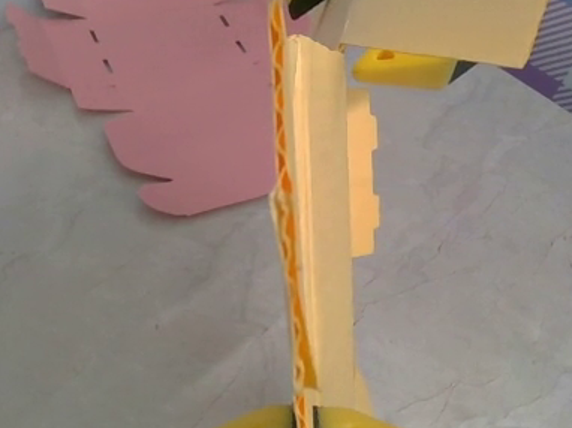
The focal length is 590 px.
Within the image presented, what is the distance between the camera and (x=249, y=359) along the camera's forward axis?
1.317 ft

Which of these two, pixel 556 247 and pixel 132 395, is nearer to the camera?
pixel 132 395

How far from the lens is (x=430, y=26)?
116 millimetres

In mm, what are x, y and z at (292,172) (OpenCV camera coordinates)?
(1, -5, 76)

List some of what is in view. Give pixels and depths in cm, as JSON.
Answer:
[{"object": "yellow box blank", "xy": [319, 234], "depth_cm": 8.8}, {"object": "tabletop", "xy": [29, 337], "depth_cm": 38.7}, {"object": "pink blank", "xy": [169, 99], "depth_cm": 56.8}]

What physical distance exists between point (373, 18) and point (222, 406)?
30.9 centimetres

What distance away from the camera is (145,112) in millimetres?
549

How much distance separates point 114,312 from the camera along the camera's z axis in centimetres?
41.0

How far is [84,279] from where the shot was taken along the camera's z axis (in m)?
0.423

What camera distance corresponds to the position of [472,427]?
15.53 inches

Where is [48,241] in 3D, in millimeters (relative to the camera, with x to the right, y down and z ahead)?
(-176, 21, 440)

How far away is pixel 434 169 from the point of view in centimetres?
56.6

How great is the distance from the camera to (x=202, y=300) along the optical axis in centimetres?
42.7

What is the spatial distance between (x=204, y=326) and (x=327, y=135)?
0.340 meters

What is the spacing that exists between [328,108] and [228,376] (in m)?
0.327

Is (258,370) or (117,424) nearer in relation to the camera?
(117,424)

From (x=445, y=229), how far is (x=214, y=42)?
321 mm

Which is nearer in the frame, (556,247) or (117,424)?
(117,424)
